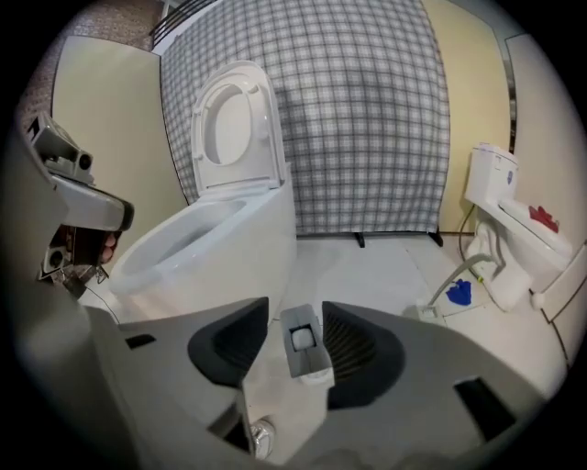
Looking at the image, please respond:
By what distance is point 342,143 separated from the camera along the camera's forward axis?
579 millimetres

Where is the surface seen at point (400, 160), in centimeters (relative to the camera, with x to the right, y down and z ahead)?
(53.0, -37.5, 55.0)

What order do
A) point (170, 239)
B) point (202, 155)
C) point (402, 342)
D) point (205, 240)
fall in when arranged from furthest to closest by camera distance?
1. point (202, 155)
2. point (170, 239)
3. point (205, 240)
4. point (402, 342)

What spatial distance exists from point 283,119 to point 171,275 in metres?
0.748

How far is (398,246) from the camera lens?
0.737m

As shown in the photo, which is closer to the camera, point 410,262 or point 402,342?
point 402,342

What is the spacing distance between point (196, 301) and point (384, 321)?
0.249m

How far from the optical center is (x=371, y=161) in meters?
0.591

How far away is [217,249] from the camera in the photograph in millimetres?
215

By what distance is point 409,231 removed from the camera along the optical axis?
0.826 meters

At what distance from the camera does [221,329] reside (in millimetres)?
50

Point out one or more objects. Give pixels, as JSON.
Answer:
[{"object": "handle", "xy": [304, 348]}]

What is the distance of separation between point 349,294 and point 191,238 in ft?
2.195

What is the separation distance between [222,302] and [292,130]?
73.9 cm

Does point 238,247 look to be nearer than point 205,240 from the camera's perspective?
No

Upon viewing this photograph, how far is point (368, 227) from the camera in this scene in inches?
31.04

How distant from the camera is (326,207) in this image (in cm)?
77.3

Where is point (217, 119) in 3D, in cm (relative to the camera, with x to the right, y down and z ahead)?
(-32.1, -47.7, 43.4)
